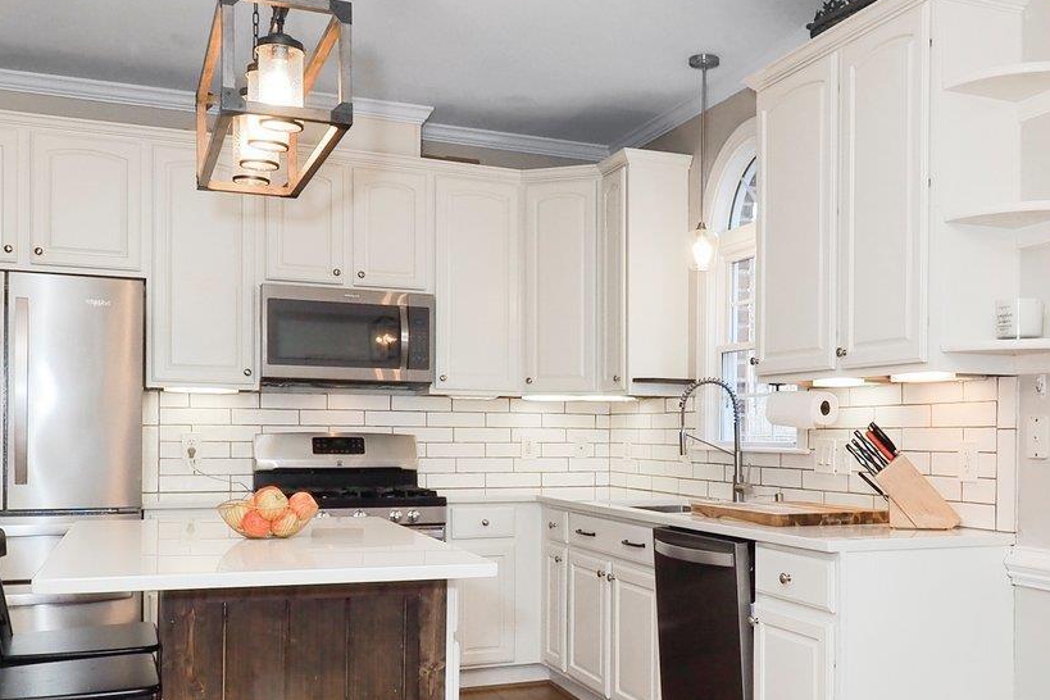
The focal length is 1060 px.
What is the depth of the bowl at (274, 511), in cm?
309.5
